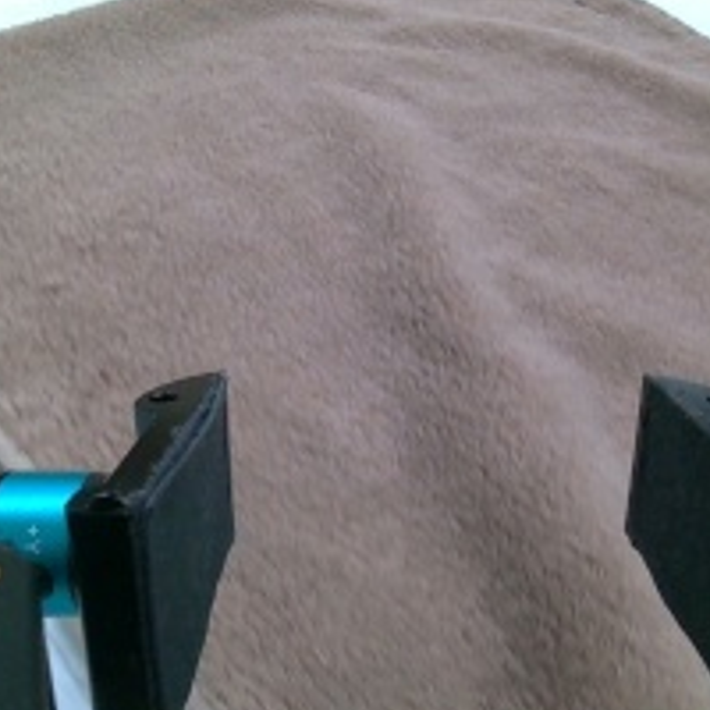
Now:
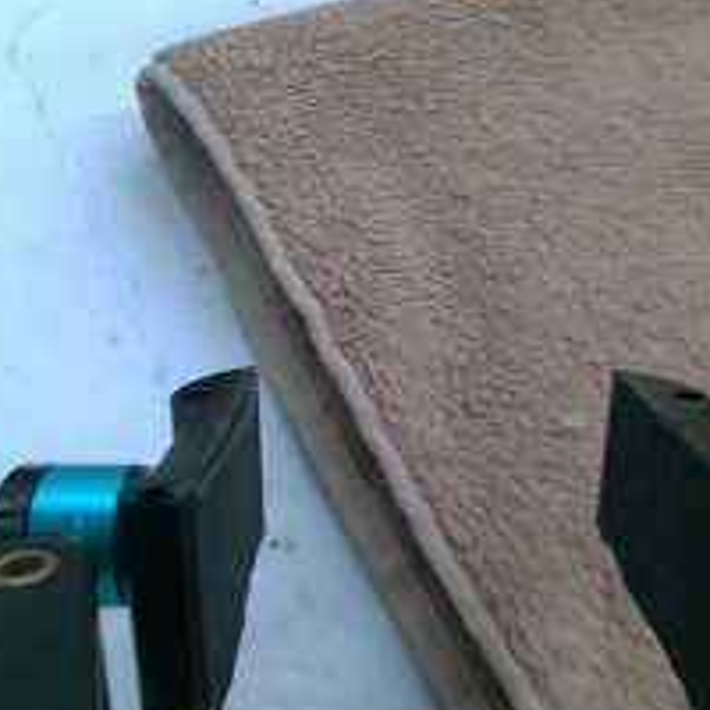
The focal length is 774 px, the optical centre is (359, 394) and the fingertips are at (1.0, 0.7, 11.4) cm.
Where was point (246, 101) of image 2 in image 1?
out of view
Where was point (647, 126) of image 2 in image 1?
[155, 107]
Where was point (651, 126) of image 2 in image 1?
[158, 106]
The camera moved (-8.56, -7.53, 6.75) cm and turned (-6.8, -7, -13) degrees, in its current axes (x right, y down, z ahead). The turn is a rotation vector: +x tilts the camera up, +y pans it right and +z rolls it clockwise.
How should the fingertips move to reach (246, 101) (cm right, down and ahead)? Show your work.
Same point in image 1: out of view, so can't triangulate
Depth by eye ≈ 18.3 cm
Right of the camera = (x − centre x) × depth / focal length = (246 − 359) × 18.3 / 774 = -2.7 cm
Down from the camera = (y − centre y) × depth / focal length = (101 − 394) × 18.3 / 774 = -6.9 cm
Offset = (right, down, depth) − fingertips = (-2.7, -6.9, 18.3) − (1.0, 0.7, 11.4) = (-3.7, -7.6, 6.9) cm
Would closing now pinch that exact spot? no
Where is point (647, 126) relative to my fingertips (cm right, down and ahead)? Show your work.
Same point in image 1: (155, 107)
Lens distortion: small
Corrected for the turn = (155, 107) rotated by (6.8, 7, 13) degrees = (326, -25)
Shift in x = 326 − 647 = -321 px
Pixels from centre = 326 − 359 = -33 px
Depth = (focal length × move right − pixels from centre × move ahead) / shift = (774 × (-8.56) − (-33) × 6.75) / (-321) = (-6625.44 − (-222.75)) / (-321) = -6402.69 / (-321) = 19.9 cm
Right of the camera = (x − centre x) × depth / focal length = (647 − 359) × 19.9 / 774 = 7.4 cm
Down from the camera = (y − centre y) × depth / focal length = (126 − 394) × 19.9 / 774 = -6.9 cm
Offset = (right, down, depth) − fingertips = (7.4, -6.9, 19.9) − (1.0, 0.7, 11.4) = (6.4, -7.6, 8.5) cm
Would closing now pinch that exact spot? no
